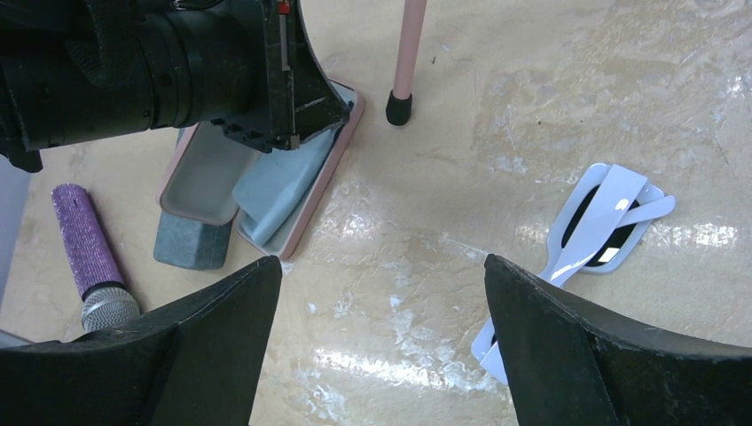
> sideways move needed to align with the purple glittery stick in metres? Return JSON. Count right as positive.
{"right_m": -0.328}
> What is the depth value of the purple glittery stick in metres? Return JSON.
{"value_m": 0.429}
